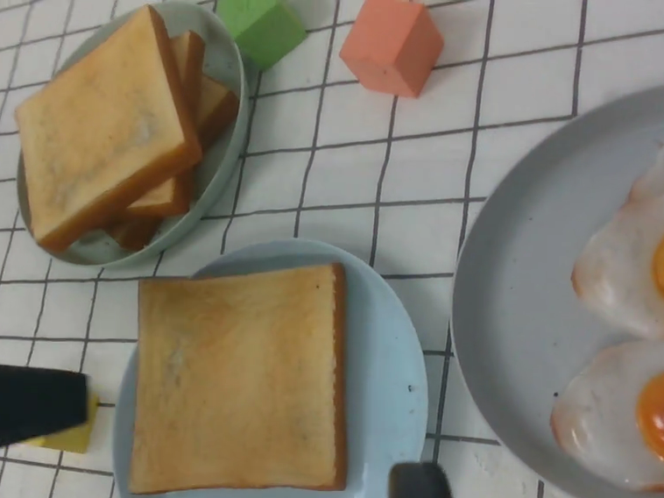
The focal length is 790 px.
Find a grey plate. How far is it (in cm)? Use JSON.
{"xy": [526, 336], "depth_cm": 36.5}
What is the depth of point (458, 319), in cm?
36.8
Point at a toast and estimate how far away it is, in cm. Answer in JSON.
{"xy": [243, 334], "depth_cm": 42.1}
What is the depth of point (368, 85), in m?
0.453
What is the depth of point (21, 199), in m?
0.568
